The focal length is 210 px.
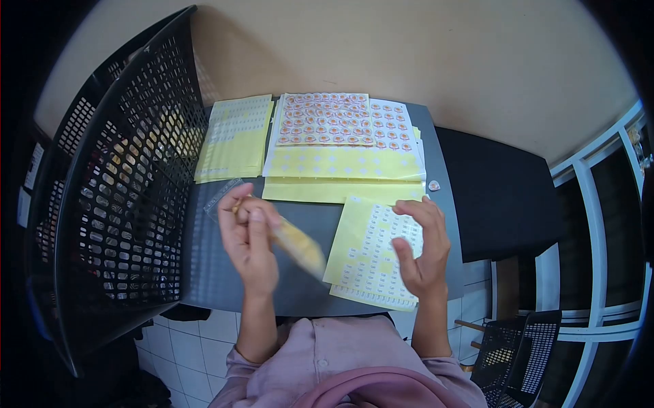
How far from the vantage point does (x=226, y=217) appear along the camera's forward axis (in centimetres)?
17.5

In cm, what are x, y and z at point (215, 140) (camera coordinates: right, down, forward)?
(-29.2, -17.6, 41.4)

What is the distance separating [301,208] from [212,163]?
235 millimetres

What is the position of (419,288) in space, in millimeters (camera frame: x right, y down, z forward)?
(90, 82, 212)

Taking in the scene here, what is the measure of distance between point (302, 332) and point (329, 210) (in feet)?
0.70

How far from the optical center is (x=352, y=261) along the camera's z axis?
0.37m

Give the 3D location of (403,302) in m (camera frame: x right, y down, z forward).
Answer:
(0.121, 0.165, 0.354)

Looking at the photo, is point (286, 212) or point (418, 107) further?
point (418, 107)

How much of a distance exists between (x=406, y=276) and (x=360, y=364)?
0.12m

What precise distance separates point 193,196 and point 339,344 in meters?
0.40

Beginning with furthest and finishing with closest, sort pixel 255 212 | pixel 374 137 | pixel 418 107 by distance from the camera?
pixel 418 107
pixel 374 137
pixel 255 212

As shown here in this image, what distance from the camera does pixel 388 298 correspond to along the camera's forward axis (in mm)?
356

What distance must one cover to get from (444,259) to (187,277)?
44.4 cm

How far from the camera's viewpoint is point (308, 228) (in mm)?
372

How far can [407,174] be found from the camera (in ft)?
1.33

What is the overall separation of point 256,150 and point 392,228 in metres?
0.32

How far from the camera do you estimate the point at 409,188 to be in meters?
0.41

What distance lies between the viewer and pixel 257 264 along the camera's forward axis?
7.09 inches

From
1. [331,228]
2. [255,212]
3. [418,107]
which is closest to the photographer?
[255,212]

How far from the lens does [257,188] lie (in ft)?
1.28

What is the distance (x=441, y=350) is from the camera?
25.7 cm

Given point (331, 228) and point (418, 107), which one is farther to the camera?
point (418, 107)
